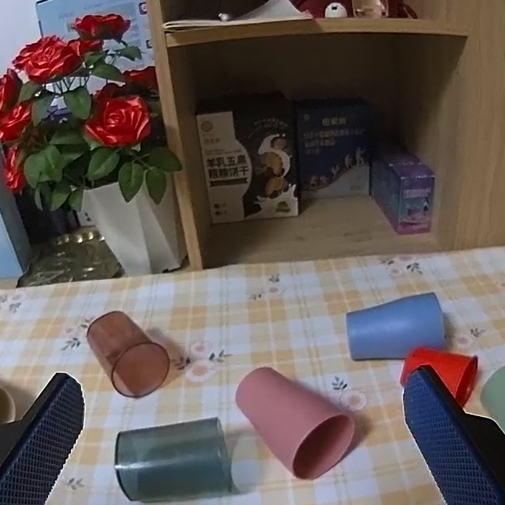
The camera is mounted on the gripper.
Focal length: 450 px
Q1. Is the pink cup at (295, 422) too wide relative to a 3.5 in gripper opening?
[A] Yes
[B] No
A1. B

Q2. Can you tell me if the blue cup at (396, 336) is right or left of the pink cup at (295, 422) in this shot?
[A] left
[B] right
A2. B

Q3. Tell me whether the blue cup at (396, 336) needs to go down or up in the image to reach the pink cup at (295, 422).
[A] down
[B] up
A3. A

